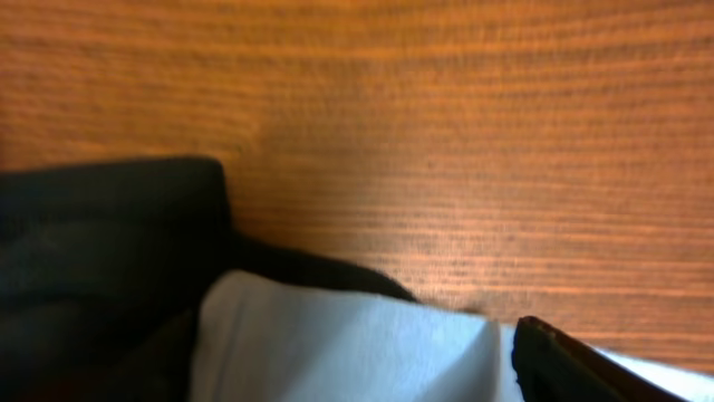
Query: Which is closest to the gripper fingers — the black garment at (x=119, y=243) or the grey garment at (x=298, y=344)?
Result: the grey garment
